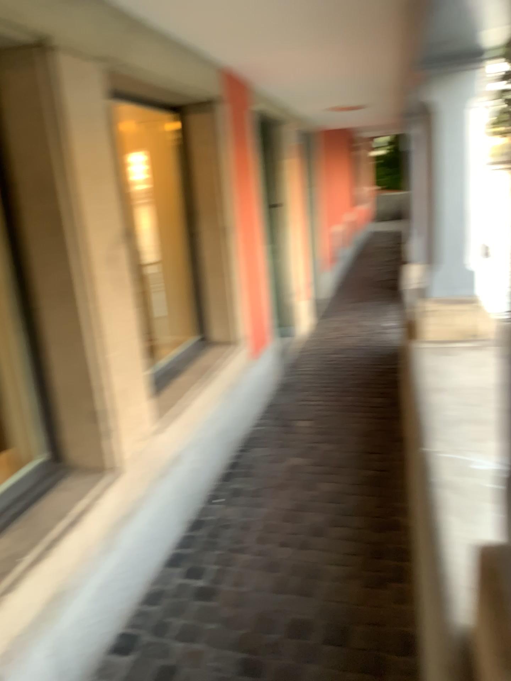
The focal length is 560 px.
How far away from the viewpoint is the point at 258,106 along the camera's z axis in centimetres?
451

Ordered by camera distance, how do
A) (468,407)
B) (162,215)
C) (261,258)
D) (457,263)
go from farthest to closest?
1. (261,258)
2. (162,215)
3. (457,263)
4. (468,407)

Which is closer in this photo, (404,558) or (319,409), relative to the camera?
(404,558)

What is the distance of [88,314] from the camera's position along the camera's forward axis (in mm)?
1843

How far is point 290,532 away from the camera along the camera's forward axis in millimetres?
2387

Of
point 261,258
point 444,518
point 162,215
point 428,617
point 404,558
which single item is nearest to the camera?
point 428,617

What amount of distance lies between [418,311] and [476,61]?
1010mm

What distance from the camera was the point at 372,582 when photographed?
6.76 ft

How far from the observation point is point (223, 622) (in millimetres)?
1918

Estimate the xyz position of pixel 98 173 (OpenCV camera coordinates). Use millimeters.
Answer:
(-520, -545, 1852)

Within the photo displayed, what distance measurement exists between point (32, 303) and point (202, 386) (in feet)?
3.58

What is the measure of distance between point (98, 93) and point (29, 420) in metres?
1.16

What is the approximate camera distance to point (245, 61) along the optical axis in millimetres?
2973

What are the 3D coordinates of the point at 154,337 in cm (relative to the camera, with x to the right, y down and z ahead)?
(-63, 0, 349)

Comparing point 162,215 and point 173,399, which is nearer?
point 173,399

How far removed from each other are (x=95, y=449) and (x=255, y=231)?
2041mm

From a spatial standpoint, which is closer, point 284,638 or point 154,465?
point 284,638

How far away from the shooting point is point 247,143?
10.8 feet

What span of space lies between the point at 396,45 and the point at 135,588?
282 centimetres

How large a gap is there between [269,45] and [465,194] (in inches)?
47.5

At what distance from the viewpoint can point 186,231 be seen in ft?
11.1

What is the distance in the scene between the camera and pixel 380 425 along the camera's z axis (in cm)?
333

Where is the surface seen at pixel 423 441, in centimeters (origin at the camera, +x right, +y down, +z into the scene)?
(47, 29, 157)
